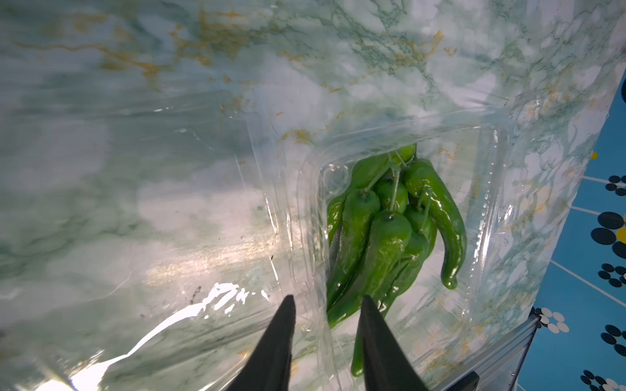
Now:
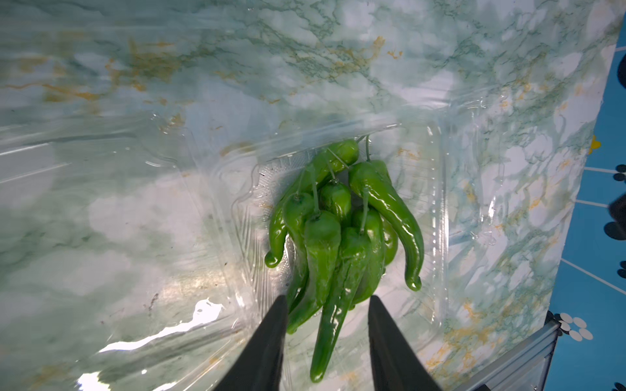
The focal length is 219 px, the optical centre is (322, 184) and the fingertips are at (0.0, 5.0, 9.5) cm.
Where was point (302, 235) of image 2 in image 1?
[364, 233]
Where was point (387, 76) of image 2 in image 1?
[440, 73]
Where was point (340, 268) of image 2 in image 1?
[394, 267]
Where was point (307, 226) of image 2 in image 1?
[376, 225]
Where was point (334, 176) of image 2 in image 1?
[394, 175]
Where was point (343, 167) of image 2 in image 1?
[400, 165]
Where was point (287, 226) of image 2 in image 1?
[343, 222]
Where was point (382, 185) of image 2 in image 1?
[440, 186]
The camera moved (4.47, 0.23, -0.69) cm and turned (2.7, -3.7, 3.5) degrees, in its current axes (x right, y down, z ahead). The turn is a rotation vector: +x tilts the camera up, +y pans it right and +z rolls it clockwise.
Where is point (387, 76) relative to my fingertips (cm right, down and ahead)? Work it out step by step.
Same point in image 1: (440, 73)
Lens distortion: small
With the camera's turn undone = (440, 73) rotated by (-2.7, 3.7, -3.5) degrees = (449, 74)
Disparity in x = 449 - 387 = 62 px
Pixels from centre = 449 - 322 = 127 px
Depth = (focal length × move right - pixels from centre × move ahead) / disparity = (219 × 4.47 - 127 × (-0.69)) / 62 = (978.93 - (-87.63)) / 62 = 1066.56 / 62 = 17.2 cm
Right of the camera ≈ 5.1 cm
Down from the camera ≈ -8.0 cm
From the fingertips = (right, down, depth) - fingertips = (5.1, -8.0, 17.2) - (0.0, 5.0, 9.5) = (5.1, -13.0, 7.7) cm
Between the fingers? no
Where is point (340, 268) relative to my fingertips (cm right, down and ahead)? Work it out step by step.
Same point in image 1: (394, 267)
Lens distortion: small
With the camera's turn undone = (394, 267) rotated by (-2.7, 3.7, -3.5) degrees = (417, 276)
Disparity in x = 417 - 340 = 77 px
Pixels from centre = 417 - 322 = 95 px
Depth = (focal length × move right - pixels from centre × move ahead) / disparity = (219 × 4.47 - 95 × (-0.69)) / 77 = (978.93 - (-65.55)) / 77 = 1044.48 / 77 = 13.6 cm
Right of the camera ≈ 1.1 cm
Down from the camera ≈ 4.8 cm
From the fingertips = (right, down, depth) - fingertips = (1.1, 4.8, 13.6) - (0.0, 5.0, 9.5) = (1.1, -0.2, 4.1) cm
Between the fingers? no
